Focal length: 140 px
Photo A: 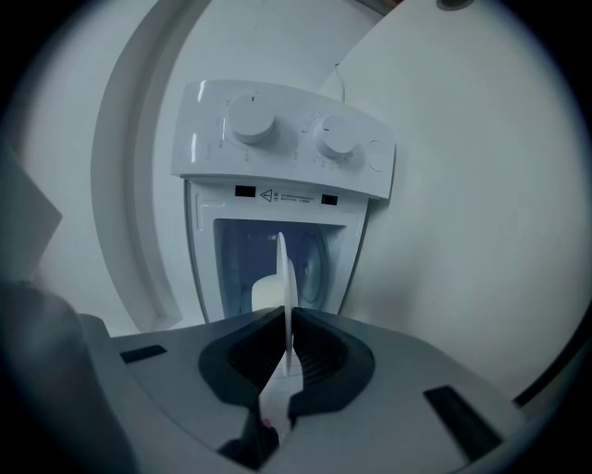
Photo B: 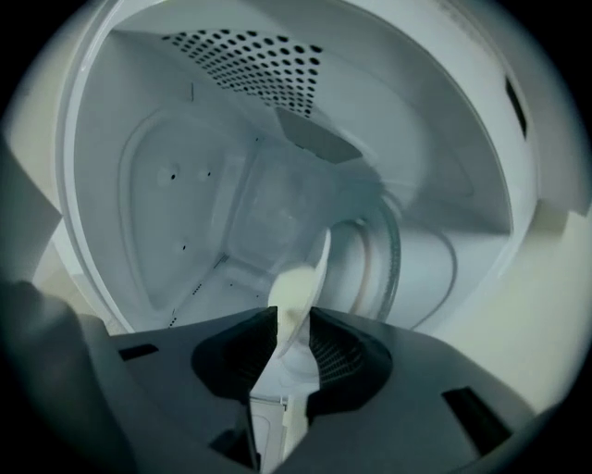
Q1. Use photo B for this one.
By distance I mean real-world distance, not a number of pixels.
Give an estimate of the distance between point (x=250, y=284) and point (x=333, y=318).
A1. Approximately 28.0cm.

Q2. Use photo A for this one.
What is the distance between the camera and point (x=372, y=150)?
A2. Approximately 13.2cm.

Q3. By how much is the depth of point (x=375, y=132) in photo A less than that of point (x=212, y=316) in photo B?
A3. 8.5cm.

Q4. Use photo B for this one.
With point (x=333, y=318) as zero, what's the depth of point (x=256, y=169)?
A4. Approximately 17.6cm.

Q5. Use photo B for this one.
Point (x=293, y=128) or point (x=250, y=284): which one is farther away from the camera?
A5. Point (x=250, y=284).

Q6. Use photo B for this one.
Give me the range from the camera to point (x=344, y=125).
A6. Approximately 6.0cm.

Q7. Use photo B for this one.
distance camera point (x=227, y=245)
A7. Approximately 31.6cm.

